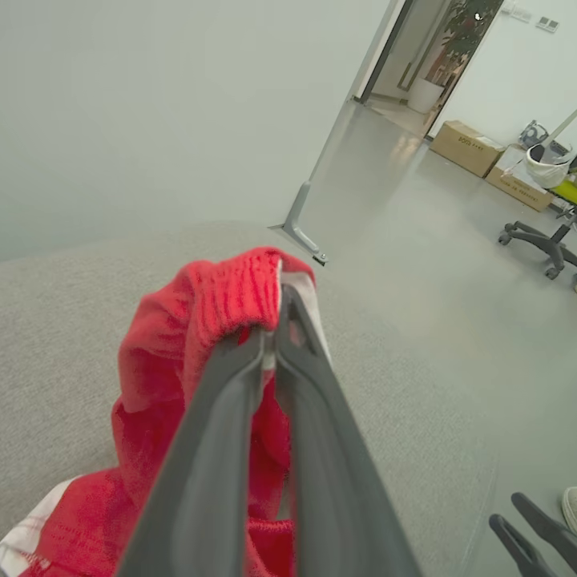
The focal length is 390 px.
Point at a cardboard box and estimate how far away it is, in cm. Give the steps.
Pixel: (461, 145)
Opposite edges: (439, 132), (494, 164)
Apparent size = sqrt((494 - 439)^2 + (164 - 132)^2) = 64 px
True size: about 52.8 cm
Depth = focal length * true size / apparent size = 390 * 52.8 / 64 = 321.8 cm
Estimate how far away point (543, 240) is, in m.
1.938
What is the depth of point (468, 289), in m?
1.611
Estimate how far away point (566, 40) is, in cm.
273.7
